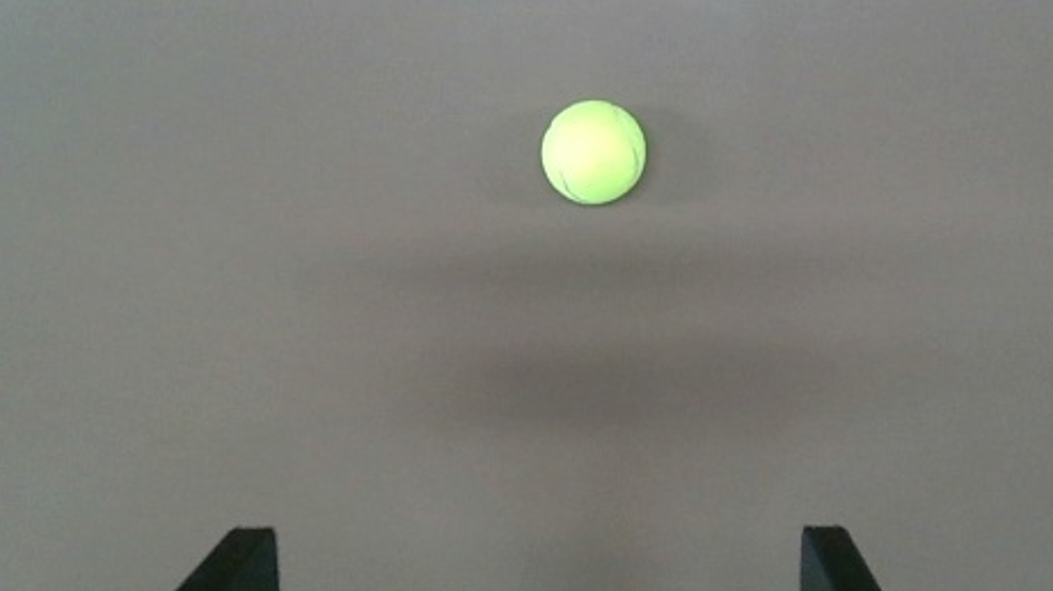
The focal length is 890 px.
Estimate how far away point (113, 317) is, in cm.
64.6
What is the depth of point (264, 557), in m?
0.143
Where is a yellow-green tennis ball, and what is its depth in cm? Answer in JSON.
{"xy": [594, 152], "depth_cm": 55.5}
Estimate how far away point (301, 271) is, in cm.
63.0
